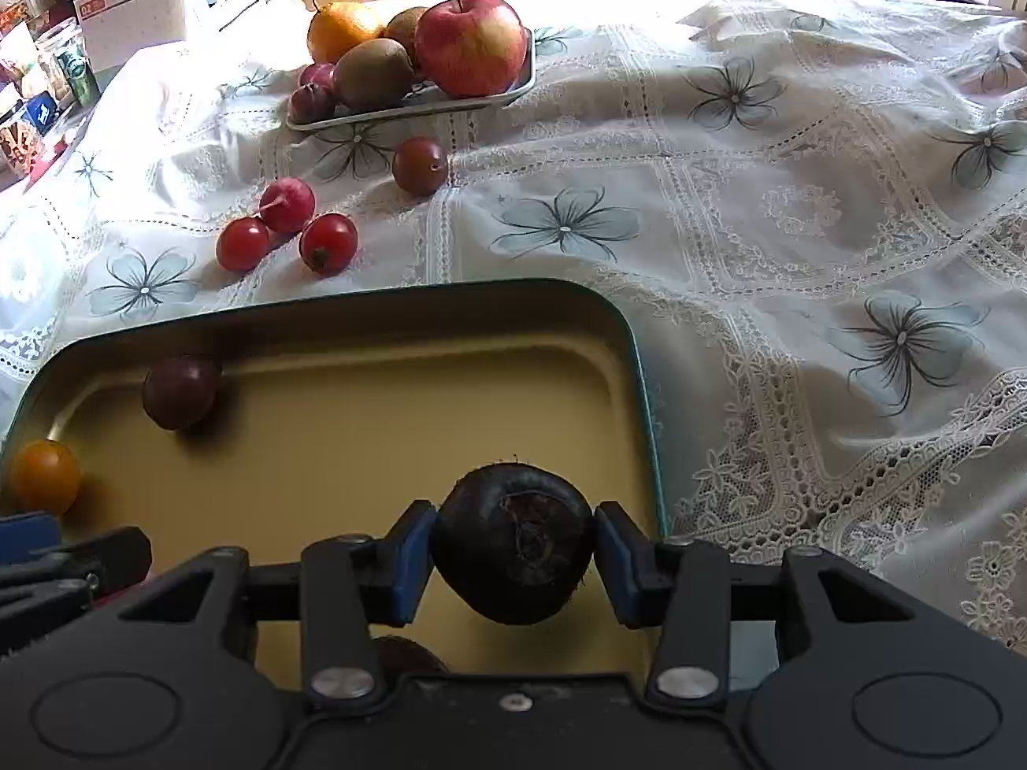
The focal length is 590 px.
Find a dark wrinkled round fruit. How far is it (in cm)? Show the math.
Pixel: (514, 538)
Opposite edges: (446, 501), (579, 581)
Span in pixels = √((579 − 446)² + (581 − 501)²) = 155 px
True span ≈ 3.5 cm
Distance from the camera = focal length × true span ÷ span in pixels = 590 × 3.5 ÷ 155 = 13.3 cm
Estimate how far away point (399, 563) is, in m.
0.096
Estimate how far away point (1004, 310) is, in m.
0.167
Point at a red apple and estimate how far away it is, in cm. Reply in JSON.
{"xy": [471, 40], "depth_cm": 33.2}
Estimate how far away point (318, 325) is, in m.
0.250
